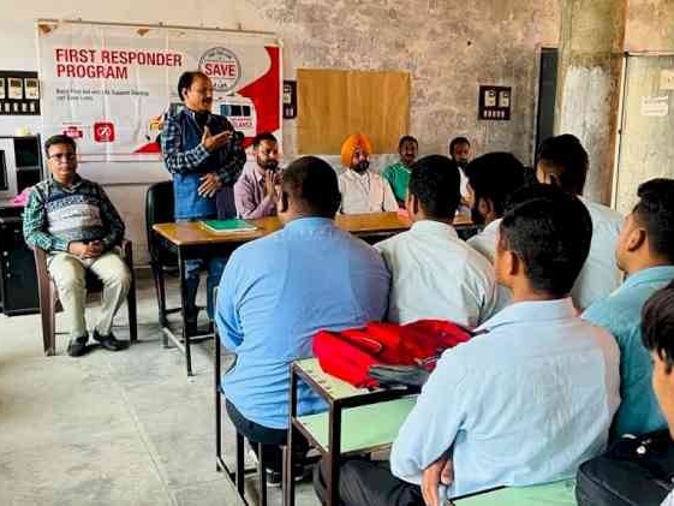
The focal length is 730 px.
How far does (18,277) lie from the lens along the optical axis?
201 inches

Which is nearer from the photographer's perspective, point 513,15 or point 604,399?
point 604,399

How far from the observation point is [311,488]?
285cm

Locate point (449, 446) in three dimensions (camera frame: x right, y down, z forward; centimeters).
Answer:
(23, 40, 150)

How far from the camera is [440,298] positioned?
7.73ft

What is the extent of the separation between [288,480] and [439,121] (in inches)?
227

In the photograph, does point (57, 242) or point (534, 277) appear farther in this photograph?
point (57, 242)

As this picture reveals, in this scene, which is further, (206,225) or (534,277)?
(206,225)

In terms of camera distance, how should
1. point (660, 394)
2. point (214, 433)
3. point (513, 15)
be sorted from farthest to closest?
point (513, 15) > point (214, 433) > point (660, 394)

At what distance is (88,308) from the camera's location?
532 cm

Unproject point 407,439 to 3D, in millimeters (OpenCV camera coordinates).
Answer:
(150, 394, 1528)

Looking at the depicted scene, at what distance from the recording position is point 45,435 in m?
3.30

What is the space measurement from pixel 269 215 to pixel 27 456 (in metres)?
2.37

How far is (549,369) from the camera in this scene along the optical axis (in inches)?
55.2

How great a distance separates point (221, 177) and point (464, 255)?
2.64 metres

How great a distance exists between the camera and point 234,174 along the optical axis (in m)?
4.76

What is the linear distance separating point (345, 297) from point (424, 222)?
396 mm

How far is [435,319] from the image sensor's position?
7.68 feet

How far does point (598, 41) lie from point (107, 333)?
455 centimetres

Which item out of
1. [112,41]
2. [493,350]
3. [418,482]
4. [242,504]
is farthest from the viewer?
[112,41]

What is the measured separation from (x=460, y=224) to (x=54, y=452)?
9.19 feet

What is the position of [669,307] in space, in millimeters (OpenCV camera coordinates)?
(448, 73, 958)

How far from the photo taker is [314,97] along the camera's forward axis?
690cm
